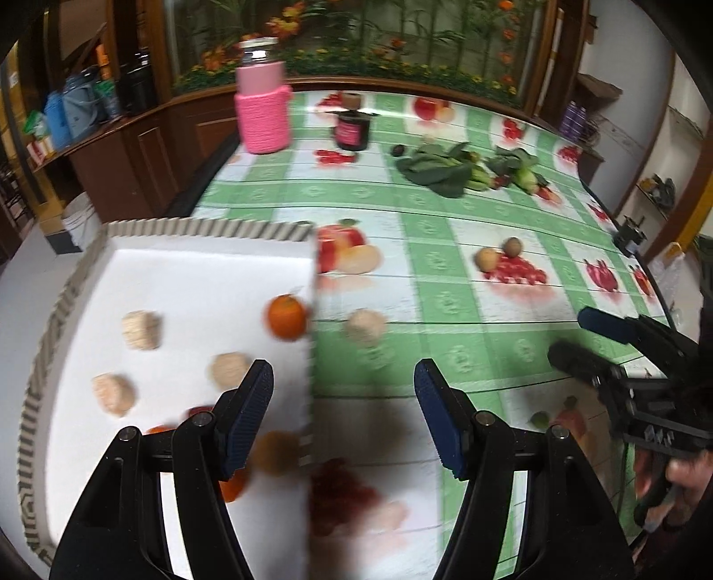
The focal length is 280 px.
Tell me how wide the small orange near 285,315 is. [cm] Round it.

3 cm.

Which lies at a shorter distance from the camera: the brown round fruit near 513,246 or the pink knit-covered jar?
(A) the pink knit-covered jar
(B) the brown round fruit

B

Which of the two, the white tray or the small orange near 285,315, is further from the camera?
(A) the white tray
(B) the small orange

A

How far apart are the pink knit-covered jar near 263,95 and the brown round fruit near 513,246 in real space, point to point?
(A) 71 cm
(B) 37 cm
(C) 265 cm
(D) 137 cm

B

